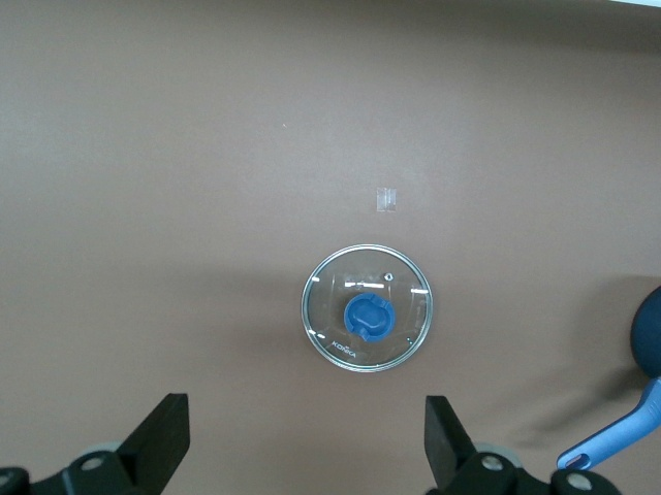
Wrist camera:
what is distance of the spot at pixel (388, 91) to the camera
Reply in plain English.
From the viewpoint of this photo, the spot at pixel (388, 91) is 50.2 cm away.
what is distance of the spot at pixel (42, 299) to the camera
Reply in plain English.
From the viewpoint of this photo, the spot at pixel (42, 299) is 53.0 cm away.
what is distance of the spot at pixel (577, 141) to the camera
Reply in plain English.
From the viewpoint of this photo, the spot at pixel (577, 141) is 50.9 cm away.
what is distance of the spot at pixel (464, 140) to the camera
Reply in plain English.
From the viewpoint of this photo, the spot at pixel (464, 140) is 50.9 cm away.
what is distance of the spot at pixel (537, 286) to the camera
Reply in plain English.
From the viewpoint of this photo, the spot at pixel (537, 286) is 52.8 cm away.
what is distance of the spot at pixel (342, 351) to the camera
Reply in plain English.
From the viewpoint of this photo, the spot at pixel (342, 351) is 53.5 cm away.
What's the camera depth reading for the spot at pixel (486, 448)? Reply in plain English.
The spot at pixel (486, 448) appears at a camera distance of 54.6 cm.
